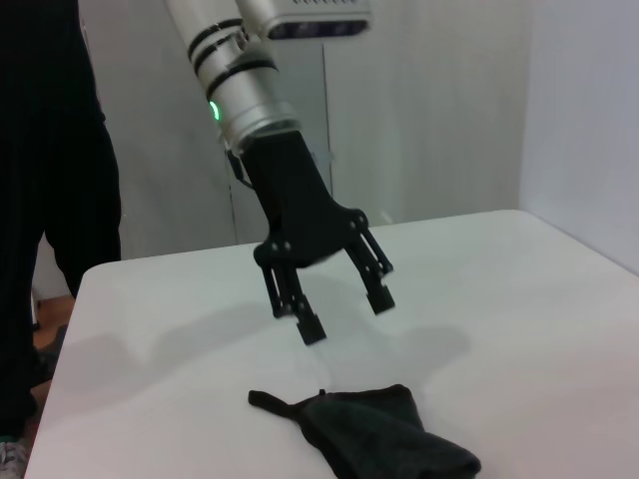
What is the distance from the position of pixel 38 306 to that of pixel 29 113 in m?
1.082

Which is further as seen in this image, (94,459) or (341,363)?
(341,363)

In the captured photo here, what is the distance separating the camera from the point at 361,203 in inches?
72.55

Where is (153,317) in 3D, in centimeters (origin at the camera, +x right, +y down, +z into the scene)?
(-17.1, 7.6, 60.3)

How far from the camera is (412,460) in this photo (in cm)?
37.1

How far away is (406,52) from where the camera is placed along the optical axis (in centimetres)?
139.1

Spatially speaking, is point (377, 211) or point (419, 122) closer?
point (419, 122)

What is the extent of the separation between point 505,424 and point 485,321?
0.470 ft

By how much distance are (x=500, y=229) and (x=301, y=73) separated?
127.5cm

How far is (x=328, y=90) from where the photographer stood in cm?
194.9

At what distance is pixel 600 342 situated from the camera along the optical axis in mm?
535

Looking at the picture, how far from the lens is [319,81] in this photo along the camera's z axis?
75.63 inches

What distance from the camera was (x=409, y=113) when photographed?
4.683 ft

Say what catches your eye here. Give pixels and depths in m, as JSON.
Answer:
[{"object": "rag", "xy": [369, 433], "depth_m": 0.403}]

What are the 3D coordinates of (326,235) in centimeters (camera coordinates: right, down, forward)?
(0.1, -0.4, 40.6)

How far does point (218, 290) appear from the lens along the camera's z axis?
650 millimetres

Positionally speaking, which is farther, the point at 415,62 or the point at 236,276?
the point at 415,62

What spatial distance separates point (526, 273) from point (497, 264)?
34 millimetres
